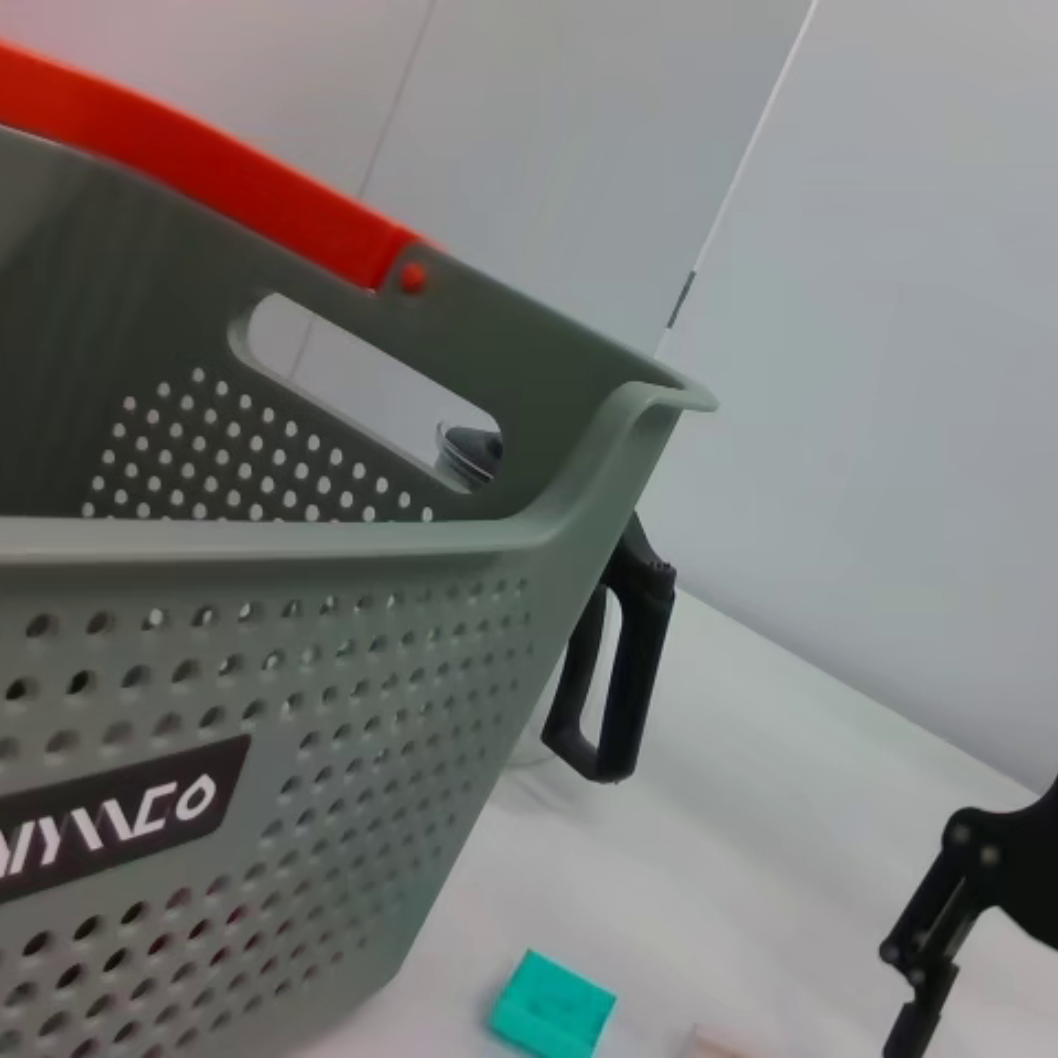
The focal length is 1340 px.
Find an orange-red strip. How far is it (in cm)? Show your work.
Location: (201, 162)
Opposite edges: (166, 184), (195, 120)
Span in the image = √((195 − 166)² + (184 − 120)²) = 70 px
Physical span ≈ 2.3 cm
Distance = focal length × physical span ÷ span in the image = 1340 × 2.3 ÷ 70 = 44.0 cm
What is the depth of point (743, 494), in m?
0.946
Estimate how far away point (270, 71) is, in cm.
51.9
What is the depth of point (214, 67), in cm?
49.6
